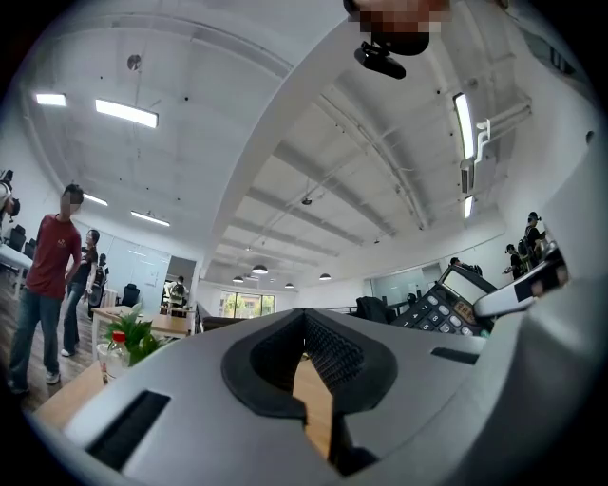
- What's the depth to the point at (327, 281)?
- 22.8 feet.
- i need the depth for the point at (340, 113)
- 5.3 feet.
- I'd like the distance from the camera to the point at (410, 227).
- 16.0 feet.
- Between the point at (340, 113) and the point at (310, 113), how far is it?
- 1.8 feet.
- Of the point at (334, 128) and the point at (302, 367), which lies nearer to the camera?
- The point at (302, 367).
- What depth does the camera see the point at (310, 113) at?
- 6.1 feet.
- Find the distance between the point at (323, 115) and the camera.
- 6.2 feet.
- If I drew a straight line from the point at (334, 128) to the point at (323, 115), how long would it be?
- 1.0 feet.
